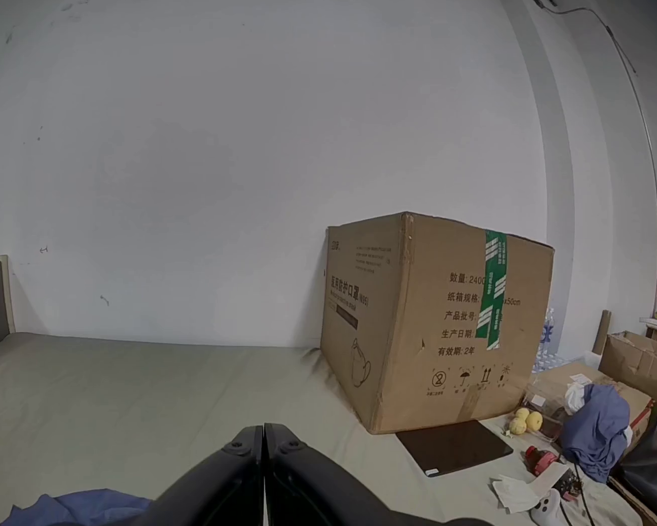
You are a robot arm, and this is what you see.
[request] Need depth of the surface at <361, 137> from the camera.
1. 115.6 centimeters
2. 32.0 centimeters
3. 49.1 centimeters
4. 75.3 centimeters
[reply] 1
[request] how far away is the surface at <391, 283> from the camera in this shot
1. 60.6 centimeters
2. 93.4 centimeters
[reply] 1
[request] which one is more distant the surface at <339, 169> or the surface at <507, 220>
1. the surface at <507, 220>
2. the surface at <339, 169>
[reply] 1
